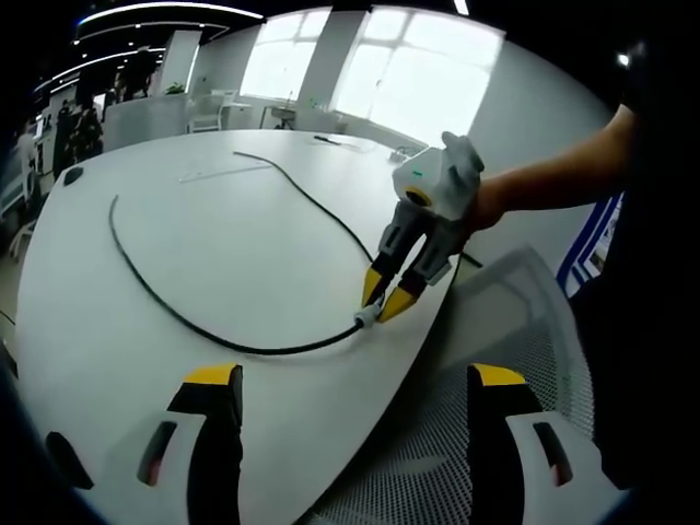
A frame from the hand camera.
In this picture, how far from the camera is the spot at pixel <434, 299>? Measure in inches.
14.4 inches
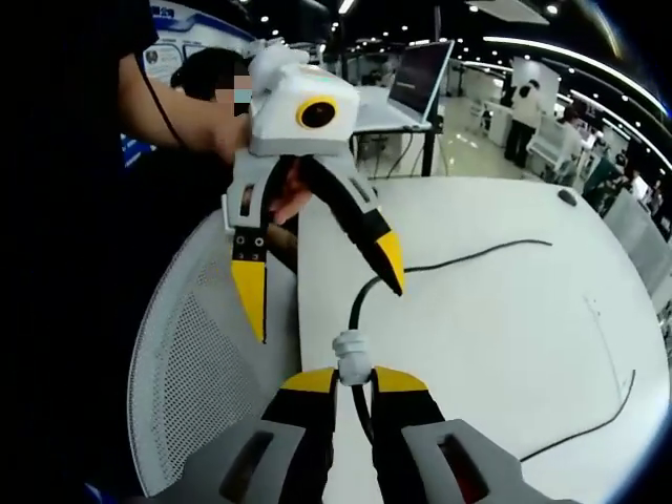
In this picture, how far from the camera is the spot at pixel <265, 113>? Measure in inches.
4.3 inches
